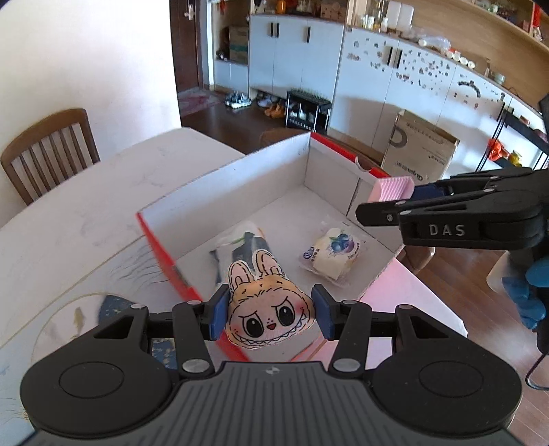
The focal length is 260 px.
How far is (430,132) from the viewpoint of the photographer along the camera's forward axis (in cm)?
130.7

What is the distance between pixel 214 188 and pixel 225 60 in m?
2.429

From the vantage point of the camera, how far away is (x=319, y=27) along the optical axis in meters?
1.430

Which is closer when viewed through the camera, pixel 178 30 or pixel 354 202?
pixel 354 202

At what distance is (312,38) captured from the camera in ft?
4.985

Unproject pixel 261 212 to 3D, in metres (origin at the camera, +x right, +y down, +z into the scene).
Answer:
(-0.023, -0.025, 0.399)

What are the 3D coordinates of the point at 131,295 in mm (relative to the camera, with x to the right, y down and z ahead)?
(-186, 87, 281)

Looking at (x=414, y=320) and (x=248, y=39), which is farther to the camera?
(x=248, y=39)

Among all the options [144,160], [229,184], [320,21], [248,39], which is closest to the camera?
[229,184]

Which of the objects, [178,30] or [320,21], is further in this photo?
[178,30]

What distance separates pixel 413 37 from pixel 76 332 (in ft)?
6.516

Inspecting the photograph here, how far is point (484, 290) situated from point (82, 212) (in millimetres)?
1853

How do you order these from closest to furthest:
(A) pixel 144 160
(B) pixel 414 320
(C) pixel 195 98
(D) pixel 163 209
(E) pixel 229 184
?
1. (B) pixel 414 320
2. (D) pixel 163 209
3. (E) pixel 229 184
4. (A) pixel 144 160
5. (C) pixel 195 98

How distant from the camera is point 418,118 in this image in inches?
54.11

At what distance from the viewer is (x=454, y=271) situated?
1.235 metres

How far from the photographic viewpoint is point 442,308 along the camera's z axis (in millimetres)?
300

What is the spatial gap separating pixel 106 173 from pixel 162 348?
14.95 inches

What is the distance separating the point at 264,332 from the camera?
11.8cm

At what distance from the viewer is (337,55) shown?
4.965 ft

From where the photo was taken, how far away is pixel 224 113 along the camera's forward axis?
2.166 metres

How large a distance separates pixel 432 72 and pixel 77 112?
1911 millimetres

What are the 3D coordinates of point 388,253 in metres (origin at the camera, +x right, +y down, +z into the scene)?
(0.167, 0.038, 0.355)

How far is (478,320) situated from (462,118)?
124.3cm
